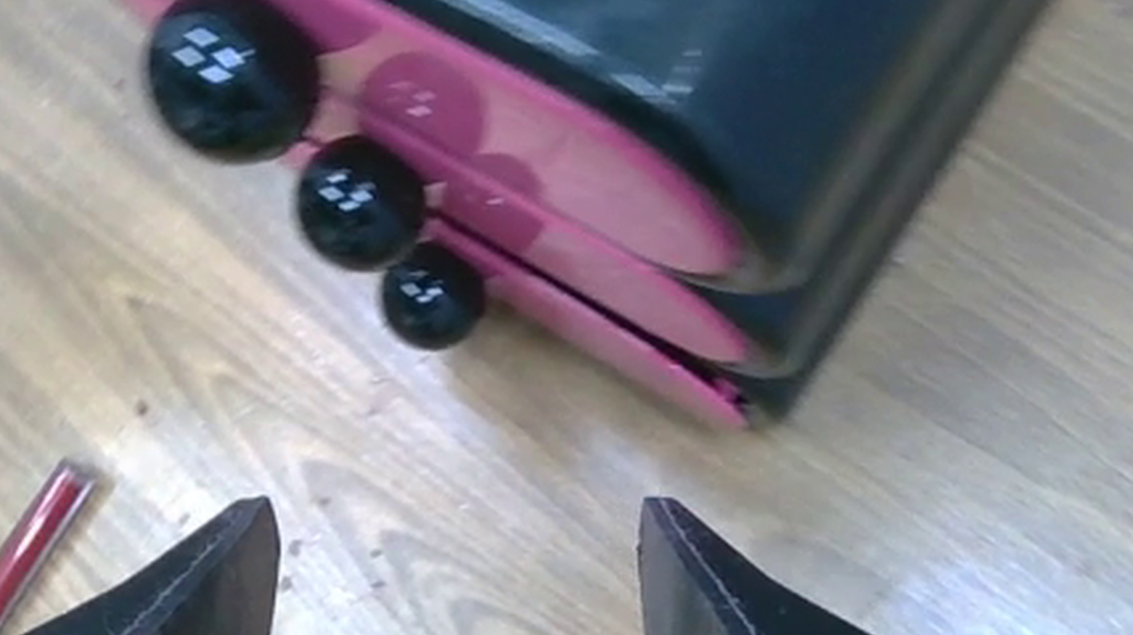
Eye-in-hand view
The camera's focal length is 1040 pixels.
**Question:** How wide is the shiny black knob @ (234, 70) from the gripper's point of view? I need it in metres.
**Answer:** 0.029

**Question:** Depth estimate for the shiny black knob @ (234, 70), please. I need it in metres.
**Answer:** 0.171

